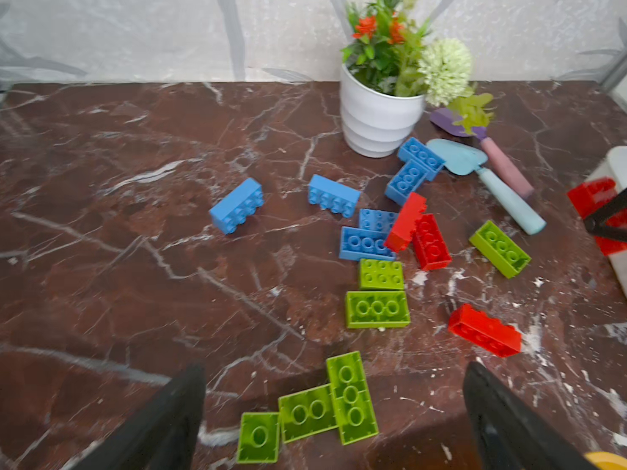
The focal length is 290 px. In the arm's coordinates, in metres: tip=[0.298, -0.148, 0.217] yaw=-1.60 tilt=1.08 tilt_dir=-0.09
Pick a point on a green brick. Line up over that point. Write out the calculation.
Green brick: at (257, 450)
Where the gripper would land: (306, 412)
Gap right in the picture ~ -0.039 m
Gap up in the picture ~ -0.024 m
Picture right, in the arm's axes = (cos(yaw), sin(yaw)) = (cos(-1.60), sin(-1.60)) = (-0.029, -1.000)
Picture up, in the arm's axes = (-sin(yaw), cos(yaw)) = (1.000, -0.029)
Move = gap right * picture right + gap up * picture up = -0.039 * (-0.029, -1.000) + (-0.024) * (1.000, -0.029) = (-0.023, 0.040) m
Target = tip + move = (0.298, -0.148) + (-0.023, 0.040) = (0.275, -0.108) m
Distance to move = sqrt((-0.023)**2 + 0.040**2) = 0.046 m
Lined up to begin with (within 0.02 m)? 0.046 >= 0.02, so no
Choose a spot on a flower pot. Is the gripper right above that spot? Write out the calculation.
Flower pot: at (378, 119)
Where the gripper would land: (306, 412)
Gap right in the picture ~ 0.076 m
Gap up in the picture ~ 0.291 m
Picture right, in the arm's axes = (cos(yaw), sin(yaw)) = (cos(-1.60), sin(-1.60)) = (-0.029, -1.000)
Picture up, in the arm's axes = (-sin(yaw), cos(yaw)) = (1.000, -0.029)
Move = gap right * picture right + gap up * picture up = 0.076 * (-0.029, -1.000) + 0.291 * (1.000, -0.029) = (0.289, -0.084) m
Target = tip + move = (0.298, -0.148) + (0.289, -0.084) = (0.587, -0.232) m
Distance to move = sqrt(0.289**2 + (-0.084)**2) = 0.301 m
Lined up (within 0.02 m)? 0.301 >= 0.02, so no
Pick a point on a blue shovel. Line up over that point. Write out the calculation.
Blue shovel: at (466, 159)
Where the gripper would land: (306, 412)
Gap right in the picture ~ 0.222 m
Gap up in the picture ~ 0.295 m
Picture right, in the arm's axes = (cos(yaw), sin(yaw)) = (cos(-1.60), sin(-1.60)) = (-0.029, -1.000)
Picture up, in the arm's axes = (-sin(yaw), cos(yaw)) = (1.000, -0.029)
Move = gap right * picture right + gap up * picture up = 0.222 * (-0.029, -1.000) + 0.295 * (1.000, -0.029) = (0.289, -0.231) m
Target = tip + move = (0.298, -0.148) + (0.289, -0.231) = (0.587, -0.379) m
Distance to move = sqrt(0.289**2 + (-0.231)**2) = 0.370 m
Lined up to begin with (within 0.02 m)? 0.370 >= 0.02, so no
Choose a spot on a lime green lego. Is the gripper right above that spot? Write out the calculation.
Lime green lego: at (505, 254)
Where the gripper would land: (306, 412)
Gap right in the picture ~ 0.243 m
Gap up in the picture ~ 0.154 m
Picture right, in the arm's axes = (cos(yaw), sin(yaw)) = (cos(-1.60), sin(-1.60)) = (-0.029, -1.000)
Picture up, in the arm's axes = (-sin(yaw), cos(yaw)) = (1.000, -0.029)
Move = gap right * picture right + gap up * picture up = 0.243 * (-0.029, -1.000) + 0.154 * (1.000, -0.029) = (0.147, -0.247) m
Target = tip + move = (0.298, -0.148) + (0.147, -0.247) = (0.445, -0.395) m
Distance to move = sqrt(0.147**2 + (-0.247)**2) = 0.287 m
Lined up (within 0.02 m)? 0.287 >= 0.02, so no
